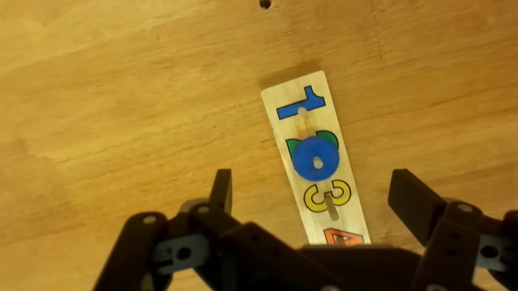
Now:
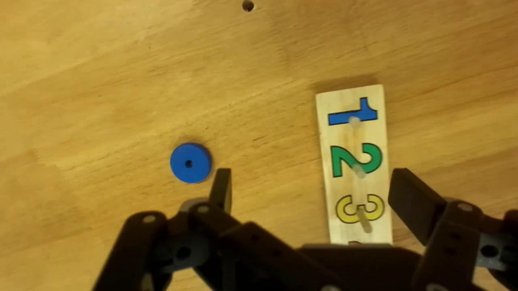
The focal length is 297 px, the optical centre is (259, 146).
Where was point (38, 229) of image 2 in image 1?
[25, 223]
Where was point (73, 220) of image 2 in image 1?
[65, 214]
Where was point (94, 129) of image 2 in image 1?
[92, 120]
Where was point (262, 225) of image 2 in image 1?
[264, 226]
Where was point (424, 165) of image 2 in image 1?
[426, 174]
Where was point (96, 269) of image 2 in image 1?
[87, 265]
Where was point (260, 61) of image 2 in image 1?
[274, 61]
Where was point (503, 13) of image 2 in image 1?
[515, 32]
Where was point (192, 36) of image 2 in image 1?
[204, 30]
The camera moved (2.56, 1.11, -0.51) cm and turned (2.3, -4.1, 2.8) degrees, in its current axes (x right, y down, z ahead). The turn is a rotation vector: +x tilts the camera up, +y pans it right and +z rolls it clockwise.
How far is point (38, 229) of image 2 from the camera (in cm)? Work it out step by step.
In image 1: (25, 223)
Lens distortion: small
Without the rotation = (25, 223) rotated by (-2.3, 4.1, -2.8) degrees = (59, 242)
Disparity in x = 59 - 38 = 21 px
Pixels from centre = 59 - 259 = -200 px
Depth = (focal length * move right - pixels from centre * move ahead) / disparity = (297 * 2.56 - (-200) * (-0.51)) / 21 = (760.32 - 102) / 21 = 658.32 / 21 = 31.3 cm
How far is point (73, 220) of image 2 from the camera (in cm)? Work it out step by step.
In image 1: (65, 214)
Lens distortion: small
Without the rotation = (65, 214) rotated by (-2.3, 4.1, -2.8) degrees = (96, 232)
Disparity in x = 96 - 73 = 23 px
Pixels from centre = 96 - 259 = -163 px
Depth = (focal length * move right - pixels from centre * move ahead) / disparity = (297 * 2.56 - (-163) * (-0.51)) / 23 = (760.32 - 83.13) / 23 = 677.19 / 23 = 29.4 cm
